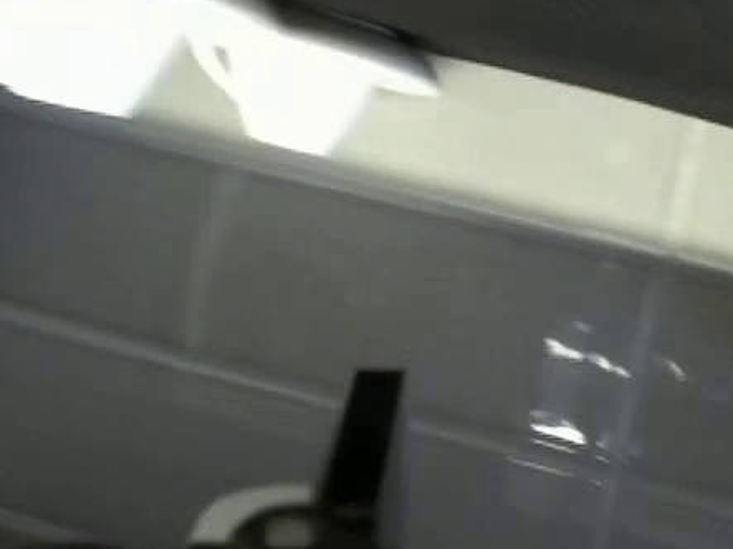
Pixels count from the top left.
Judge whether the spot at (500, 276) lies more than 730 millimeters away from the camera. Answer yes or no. No.
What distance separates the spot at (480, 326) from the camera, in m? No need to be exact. I'd say 0.56 meters.
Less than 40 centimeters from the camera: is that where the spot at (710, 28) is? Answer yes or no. Yes.
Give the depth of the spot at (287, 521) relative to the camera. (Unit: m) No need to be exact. Around 0.12 meters.
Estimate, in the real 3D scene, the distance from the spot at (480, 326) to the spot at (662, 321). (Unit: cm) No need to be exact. Looks like 8 centimeters.
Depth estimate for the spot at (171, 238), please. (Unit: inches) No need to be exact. Somewhere near 24 inches.
